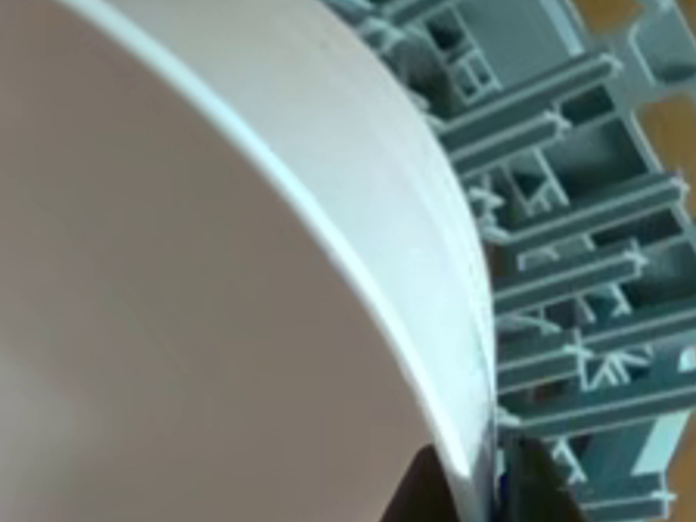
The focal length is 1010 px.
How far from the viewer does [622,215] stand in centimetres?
39.6

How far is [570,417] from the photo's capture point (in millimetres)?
354

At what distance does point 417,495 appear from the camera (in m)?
0.08

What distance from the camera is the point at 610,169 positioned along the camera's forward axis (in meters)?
0.43

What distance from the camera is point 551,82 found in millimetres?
367

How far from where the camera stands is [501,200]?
424 mm

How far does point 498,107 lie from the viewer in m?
0.38

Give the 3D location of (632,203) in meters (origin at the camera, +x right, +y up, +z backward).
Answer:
(0.114, 0.023, -0.393)

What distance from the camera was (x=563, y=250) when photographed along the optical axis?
16.45 inches

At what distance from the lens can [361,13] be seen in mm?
376
